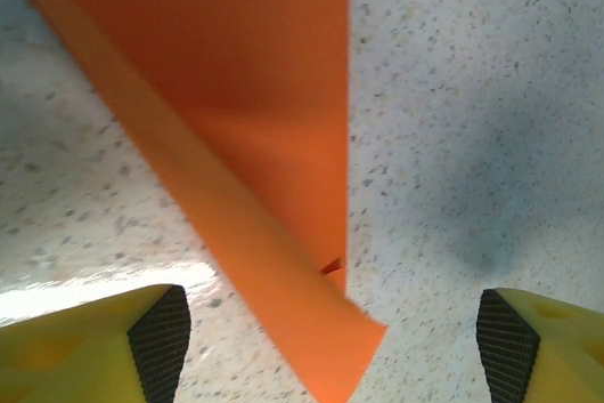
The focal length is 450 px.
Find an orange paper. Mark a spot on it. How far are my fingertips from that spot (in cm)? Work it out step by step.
Where the fingertips would meet: pixel (333, 306), depth ~ 9.3 cm
Orange paper: pixel (217, 64), depth ~ 12.3 cm
Ahead = object depth - fingertip depth = 12.3 - 9.3 = 3.0 cm
Right of the fingertips ~ -3.2 cm
Down from the fingertips ~ -5.6 cm
Total distance = sqrt(ahead**2 + right**2 + down**2) = sqrt(3.0**2 + (-3.2)**2 + (-5.6)**2) = 7.1 cm
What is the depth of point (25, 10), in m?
0.095
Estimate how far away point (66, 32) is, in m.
0.100
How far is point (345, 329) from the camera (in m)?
0.176
